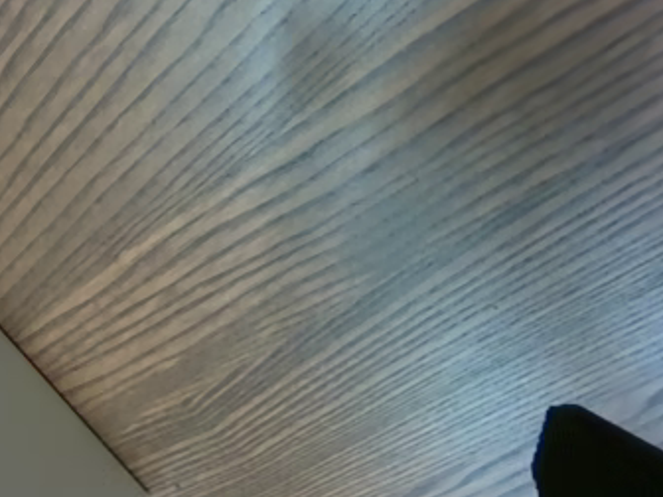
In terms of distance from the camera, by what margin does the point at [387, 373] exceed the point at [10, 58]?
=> 41mm
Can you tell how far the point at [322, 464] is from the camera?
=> 305mm
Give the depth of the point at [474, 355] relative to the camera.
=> 272mm
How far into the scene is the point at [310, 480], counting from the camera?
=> 310mm
